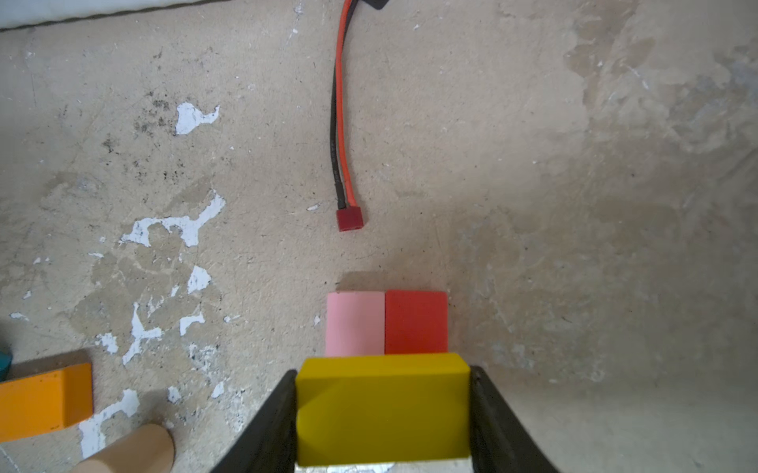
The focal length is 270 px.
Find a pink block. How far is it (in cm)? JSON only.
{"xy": [353, 309], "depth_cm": 13.0}
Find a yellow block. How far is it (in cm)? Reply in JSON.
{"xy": [380, 408], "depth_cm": 7.8}
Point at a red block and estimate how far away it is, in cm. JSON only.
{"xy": [414, 309], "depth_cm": 12.8}
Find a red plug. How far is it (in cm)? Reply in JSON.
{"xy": [348, 215], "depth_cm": 14.5}
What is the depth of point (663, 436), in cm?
12.4
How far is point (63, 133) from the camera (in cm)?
18.1
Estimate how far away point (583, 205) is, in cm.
14.2
